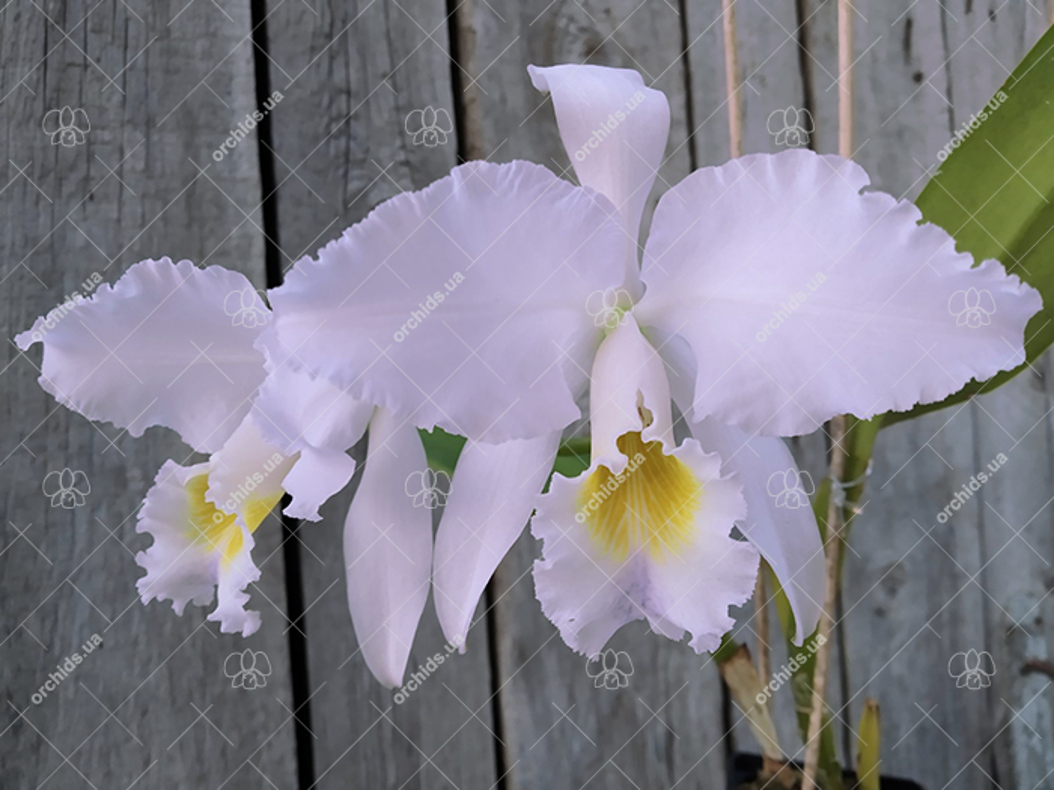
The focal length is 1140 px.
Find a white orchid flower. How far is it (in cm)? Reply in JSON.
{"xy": [681, 331], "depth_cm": 23.7}
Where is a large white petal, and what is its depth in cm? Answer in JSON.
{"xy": [819, 295], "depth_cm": 21.8}
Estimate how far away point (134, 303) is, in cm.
24.5
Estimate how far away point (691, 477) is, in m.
0.229
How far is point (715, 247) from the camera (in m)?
0.227
